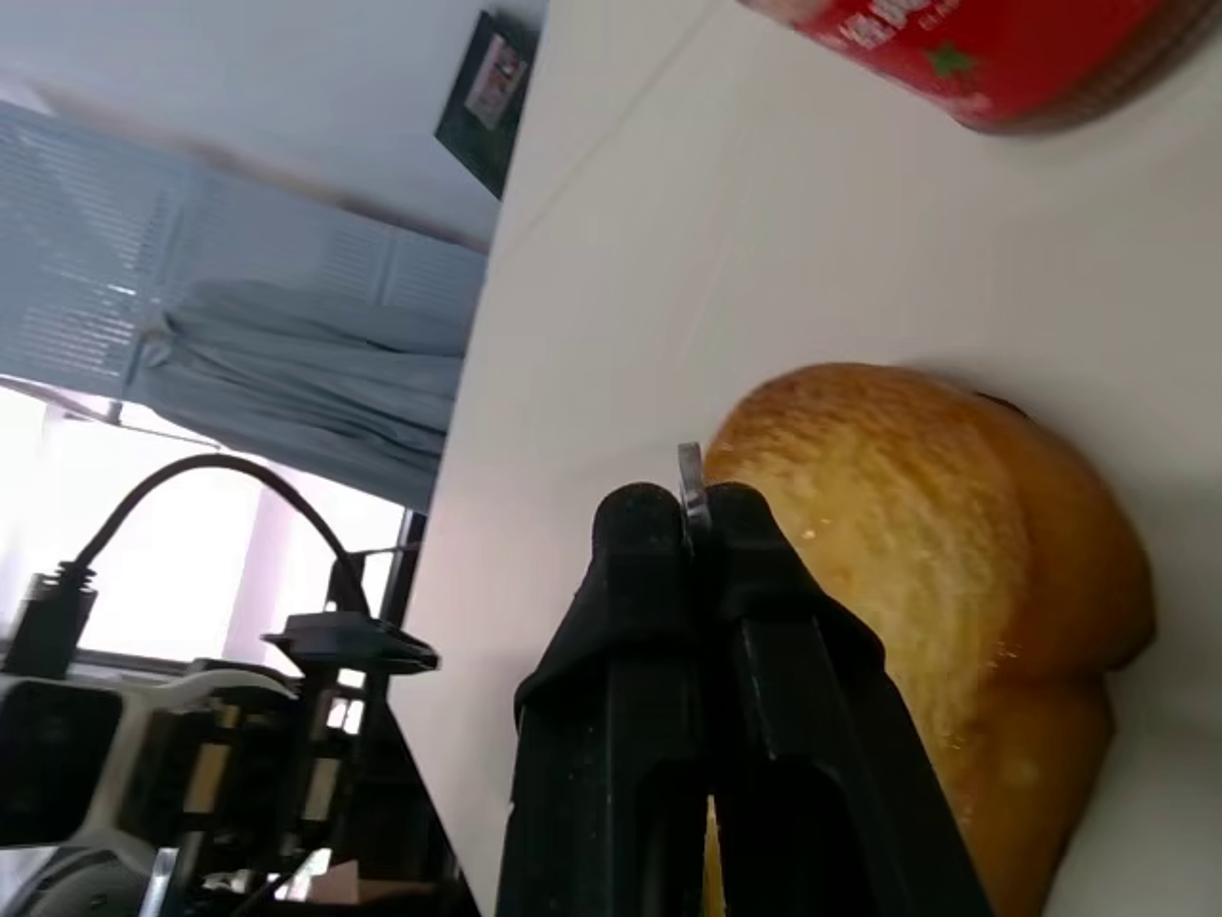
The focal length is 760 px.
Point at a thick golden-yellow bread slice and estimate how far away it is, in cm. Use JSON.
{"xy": [957, 526], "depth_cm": 11.7}
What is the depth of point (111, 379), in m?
1.305
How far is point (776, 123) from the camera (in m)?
0.243
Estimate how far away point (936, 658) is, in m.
0.114
